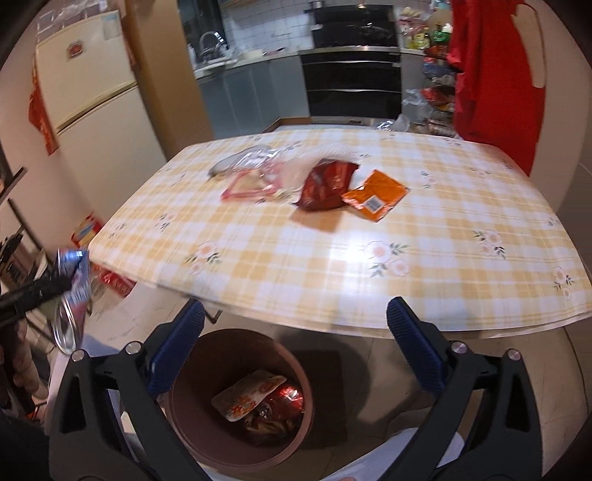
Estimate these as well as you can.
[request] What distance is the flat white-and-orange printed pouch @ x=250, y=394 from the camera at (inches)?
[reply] approx. 16.0 in
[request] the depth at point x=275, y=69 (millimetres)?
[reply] approx. 1753 mm
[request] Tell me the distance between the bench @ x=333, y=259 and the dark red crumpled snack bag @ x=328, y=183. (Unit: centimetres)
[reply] approx. 13.8 cm
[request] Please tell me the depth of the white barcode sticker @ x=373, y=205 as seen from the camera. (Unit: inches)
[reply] approx. 14.0 in
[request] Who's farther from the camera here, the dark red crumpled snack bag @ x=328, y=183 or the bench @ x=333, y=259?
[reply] the dark red crumpled snack bag
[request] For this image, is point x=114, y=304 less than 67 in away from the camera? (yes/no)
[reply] yes
